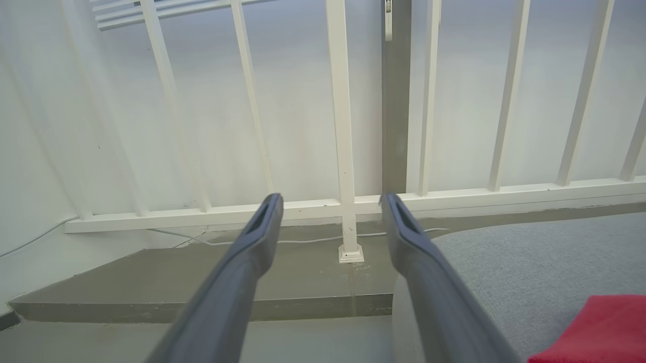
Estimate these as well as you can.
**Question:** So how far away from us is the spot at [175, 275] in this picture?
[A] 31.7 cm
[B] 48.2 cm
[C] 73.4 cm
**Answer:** [C] 73.4 cm

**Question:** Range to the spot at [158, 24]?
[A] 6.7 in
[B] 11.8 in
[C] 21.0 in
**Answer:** [C] 21.0 in

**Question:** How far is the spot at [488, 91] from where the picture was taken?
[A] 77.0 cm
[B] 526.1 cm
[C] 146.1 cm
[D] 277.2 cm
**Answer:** [A] 77.0 cm

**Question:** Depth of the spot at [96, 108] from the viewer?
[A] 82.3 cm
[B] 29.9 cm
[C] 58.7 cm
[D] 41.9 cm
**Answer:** [C] 58.7 cm

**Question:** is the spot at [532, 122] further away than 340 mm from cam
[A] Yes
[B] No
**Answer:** [A] Yes

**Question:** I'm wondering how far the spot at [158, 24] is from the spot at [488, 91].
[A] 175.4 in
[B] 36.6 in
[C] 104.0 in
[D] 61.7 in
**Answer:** [B] 36.6 in

